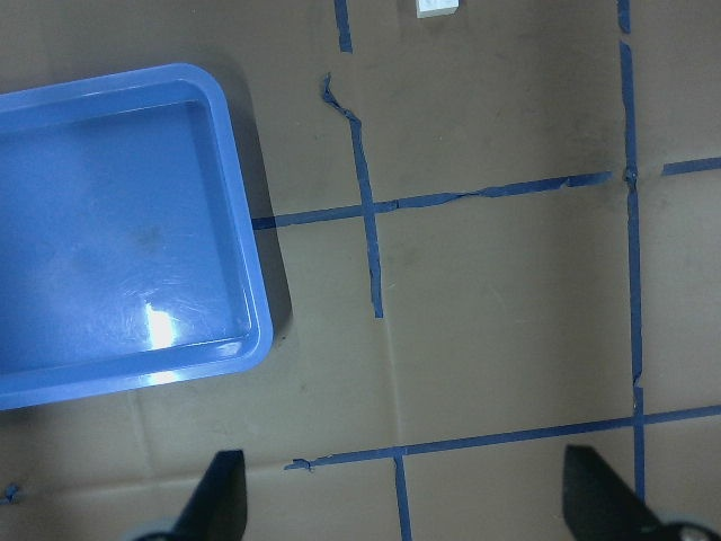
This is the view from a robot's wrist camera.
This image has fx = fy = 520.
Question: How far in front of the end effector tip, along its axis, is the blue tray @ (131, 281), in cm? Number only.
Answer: 32.3

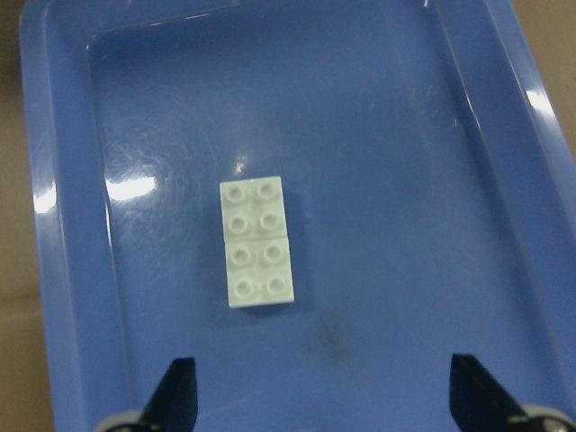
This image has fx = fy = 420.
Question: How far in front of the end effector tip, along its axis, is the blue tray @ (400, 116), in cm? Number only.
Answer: 9.6

